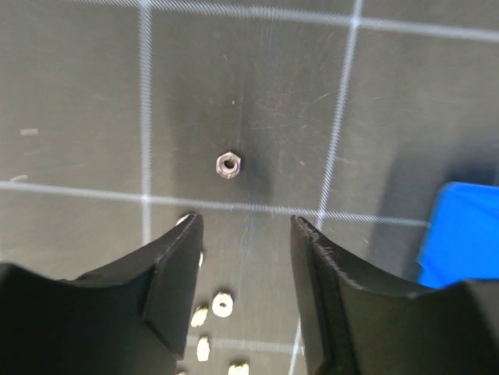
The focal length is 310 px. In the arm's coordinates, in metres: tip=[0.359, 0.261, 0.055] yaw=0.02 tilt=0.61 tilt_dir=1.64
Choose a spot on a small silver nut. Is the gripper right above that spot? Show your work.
Small silver nut: pixel (228, 162)
Going straight down, the gripper lands at: (248, 200)
Gap right in the image: about -0.012 m
Gap up in the image: about 0.023 m
Image right, in the arm's axes = (cos(yaw), sin(yaw)) = (cos(0.02), sin(0.02)) = (1.000, 0.020)
Image up, in the arm's axes = (-sin(yaw), cos(yaw)) = (-0.020, 1.000)
Move = gap right * image right + gap up * image up = -0.012 * (1.000, 0.020) + 0.023 * (-0.020, 1.000) = (-0.012, 0.023) m
Goal = tip + move = (0.359, 0.261) + (-0.012, 0.023) = (0.347, 0.284) m
Distance to move = sqrt((-0.012)^2 + 0.023^2) = 0.026 m
Lined up (within 0.02 m)? 0.026 >= 0.02, so no
